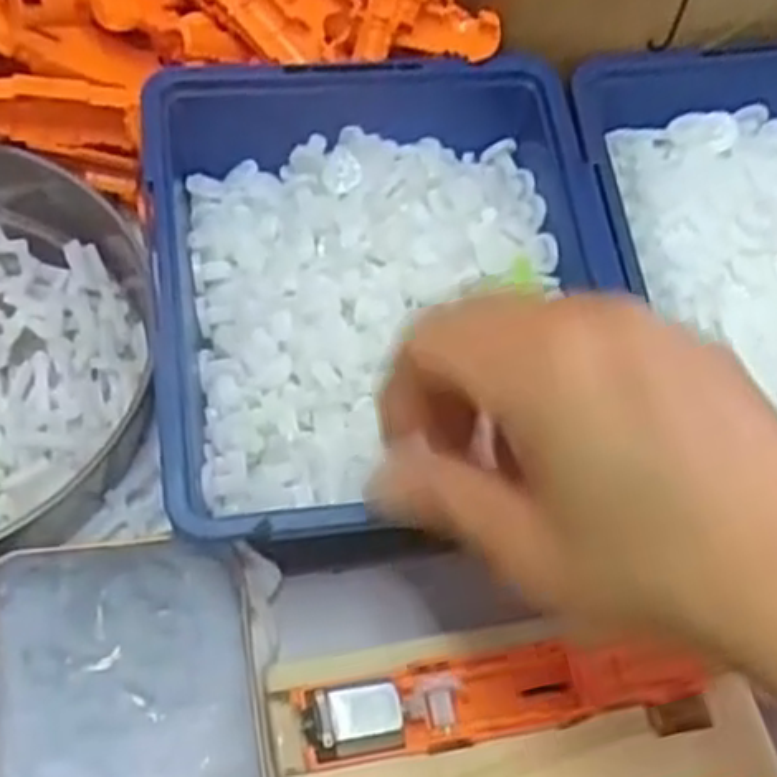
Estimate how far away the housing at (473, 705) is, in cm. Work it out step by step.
Opposite edges: (301, 732), (696, 659)
Physical span ~ 11.4 cm
Span in the image = sqrt((696 - 301)**2 + (732 - 659)**2) = 402 px
Focal length ~ 1090 px
Depth = focal length * physical span / span in the image = 1090 * 11.4 / 402 = 30.9 cm
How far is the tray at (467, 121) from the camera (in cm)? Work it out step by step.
Opposite edges: (375, 64), (375, 529)
Physical span ~ 15.6 cm
Span in the image = 529 - 64 = 465 px
Depth = focal length * physical span / span in the image = 1090 * 15.6 / 465 = 36.6 cm
